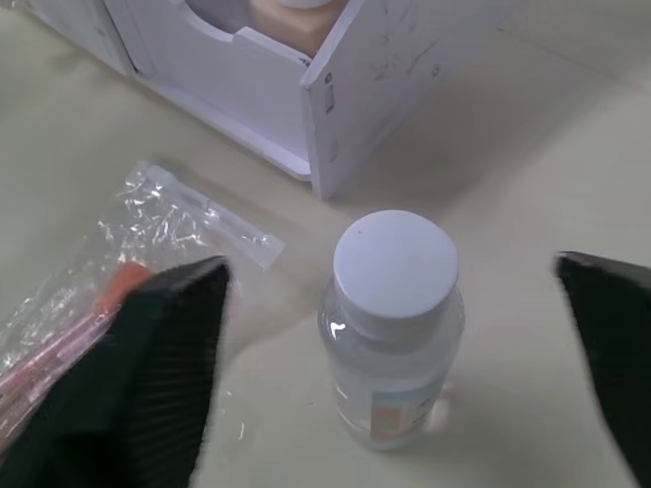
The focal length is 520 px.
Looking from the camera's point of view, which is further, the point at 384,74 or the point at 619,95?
the point at 619,95

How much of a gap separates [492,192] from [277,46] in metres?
0.109

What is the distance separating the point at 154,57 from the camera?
23.9 cm

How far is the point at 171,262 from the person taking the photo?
0.212 metres

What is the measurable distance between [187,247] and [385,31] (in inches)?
4.52

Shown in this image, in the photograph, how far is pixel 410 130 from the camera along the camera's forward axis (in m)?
0.241

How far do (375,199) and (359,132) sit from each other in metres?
0.029

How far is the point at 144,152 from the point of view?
0.243 metres

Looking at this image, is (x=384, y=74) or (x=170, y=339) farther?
(x=384, y=74)

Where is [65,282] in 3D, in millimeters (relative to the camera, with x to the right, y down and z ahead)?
(-103, 15, 211)

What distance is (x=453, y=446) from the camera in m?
0.169

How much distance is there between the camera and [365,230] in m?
0.103

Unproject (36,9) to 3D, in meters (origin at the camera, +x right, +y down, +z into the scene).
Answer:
(-0.154, -0.125, 0.276)

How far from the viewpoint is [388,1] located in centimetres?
17.5

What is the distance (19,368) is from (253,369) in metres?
0.086

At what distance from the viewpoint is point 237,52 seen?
0.625 ft
